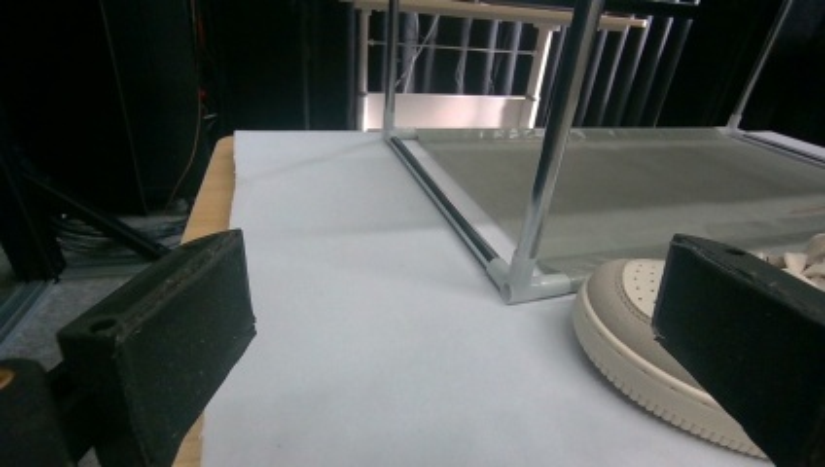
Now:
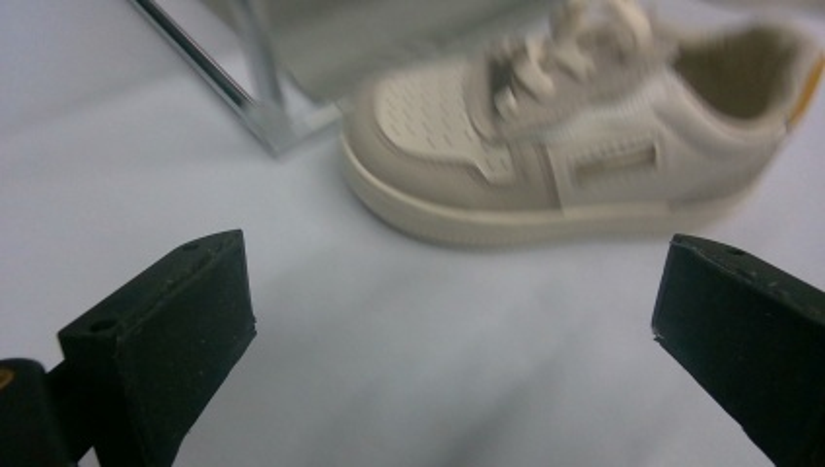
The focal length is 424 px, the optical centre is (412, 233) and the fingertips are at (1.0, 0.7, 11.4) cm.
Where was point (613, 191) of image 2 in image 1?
out of view
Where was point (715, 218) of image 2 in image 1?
out of view
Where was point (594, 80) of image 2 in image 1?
out of view
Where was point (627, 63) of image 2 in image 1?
out of view
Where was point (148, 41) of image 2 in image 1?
[424, 203]
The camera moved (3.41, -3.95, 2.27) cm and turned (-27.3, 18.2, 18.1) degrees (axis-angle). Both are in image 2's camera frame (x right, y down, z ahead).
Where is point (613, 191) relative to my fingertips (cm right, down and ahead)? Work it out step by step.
In image 1: out of view, so can't triangulate
Depth by eye ≈ 15.1 cm
Right of the camera = (x - centre x) * depth / focal length = (613 - 412) * 15.1 / 424 = 7.2 cm
Down from the camera = (y - centre y) * depth / focal length = (191 - 233) * 15.1 / 424 = -1.5 cm
Offset = (right, down, depth) - fingertips = (7.2, -1.5, 15.1) - (1.0, 0.7, 11.4) = (6.2, -2.2, 3.7) cm
Between the fingers? no
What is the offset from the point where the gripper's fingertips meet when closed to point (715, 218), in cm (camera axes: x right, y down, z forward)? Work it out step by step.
In image 1: out of view, so can't triangulate
Depth by eye ≈ 16.7 cm
Right of the camera = (x - centre x) * depth / focal length = (715 - 412) * 16.7 / 424 = 11.9 cm
Down from the camera = (y - centre y) * depth / focal length = (218 - 233) * 16.7 / 424 = -0.6 cm
Offset = (right, down, depth) - fingertips = (11.9, -0.6, 16.7) - (1.0, 0.7, 11.4) = (10.9, -1.3, 5.3) cm
Between the fingers? no
